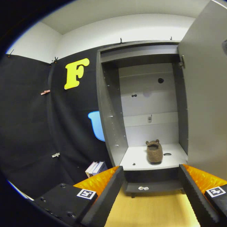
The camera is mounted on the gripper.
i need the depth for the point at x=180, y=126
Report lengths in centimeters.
57.6 cm
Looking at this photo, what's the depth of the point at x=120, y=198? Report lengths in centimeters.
53.8 cm
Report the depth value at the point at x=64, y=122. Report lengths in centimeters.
104.9 cm
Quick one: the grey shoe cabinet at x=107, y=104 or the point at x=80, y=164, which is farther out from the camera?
the point at x=80, y=164
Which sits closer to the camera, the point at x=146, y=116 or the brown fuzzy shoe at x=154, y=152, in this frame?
the brown fuzzy shoe at x=154, y=152
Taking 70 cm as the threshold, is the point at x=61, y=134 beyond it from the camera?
yes
